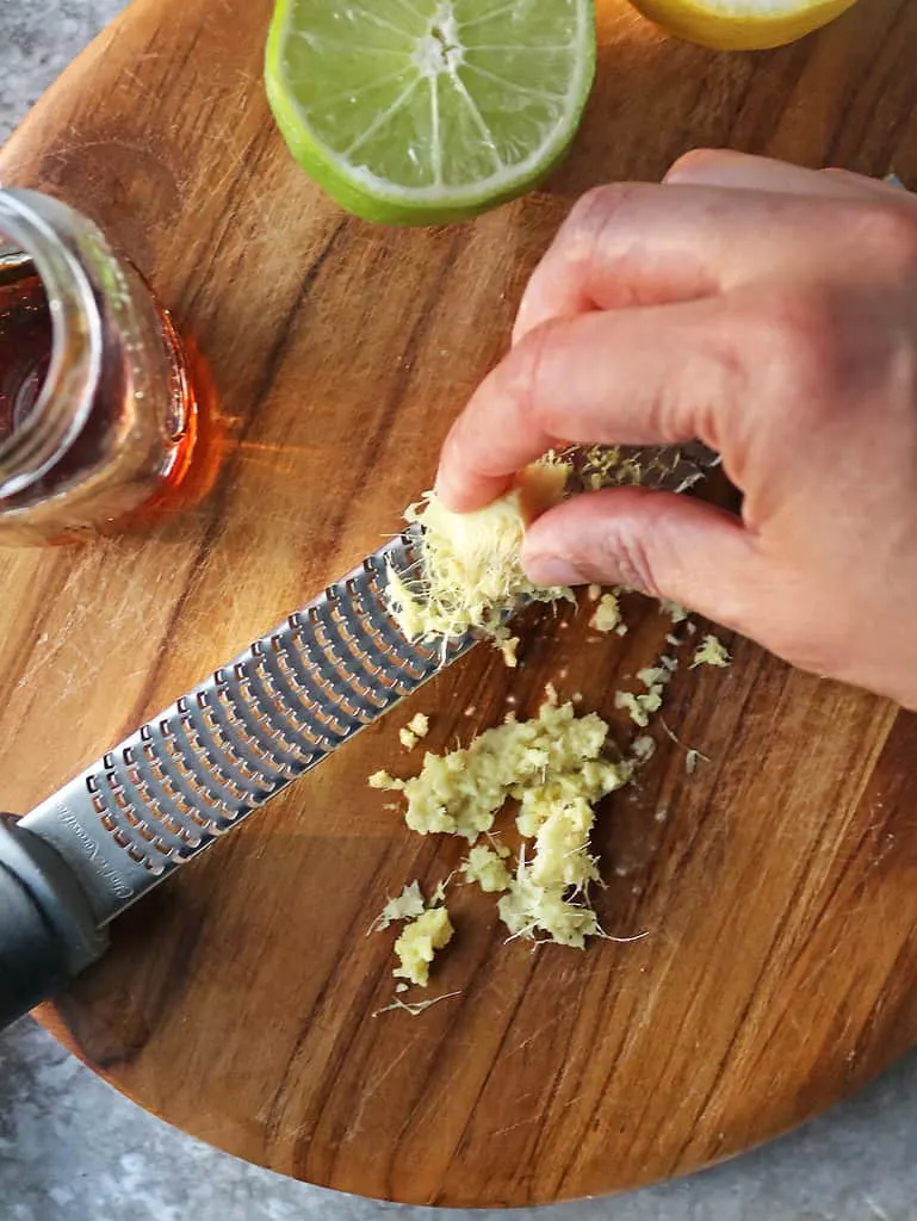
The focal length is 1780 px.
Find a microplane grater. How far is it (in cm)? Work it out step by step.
Location: (240, 736)
Endpoints: (70, 865), (415, 561)
Apparent size = sqrt((415 - 70)^2 + (865 - 561)^2) = 460 px
Real size: about 9.7 cm
Distance from the camera = focal length * real size / apparent size = 1780 * 9.7 / 460 = 37.5 cm
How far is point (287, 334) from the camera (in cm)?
39.1
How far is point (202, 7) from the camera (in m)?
0.388
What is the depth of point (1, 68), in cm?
45.3
